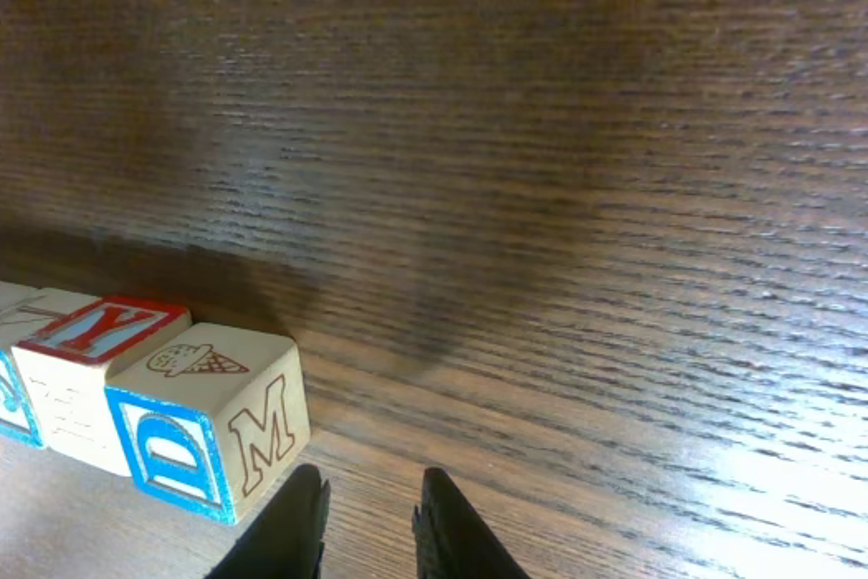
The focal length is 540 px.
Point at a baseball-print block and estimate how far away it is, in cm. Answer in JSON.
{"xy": [209, 399], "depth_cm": 10.4}
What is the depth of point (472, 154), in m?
0.093
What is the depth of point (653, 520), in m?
0.104
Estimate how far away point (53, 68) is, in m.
0.128
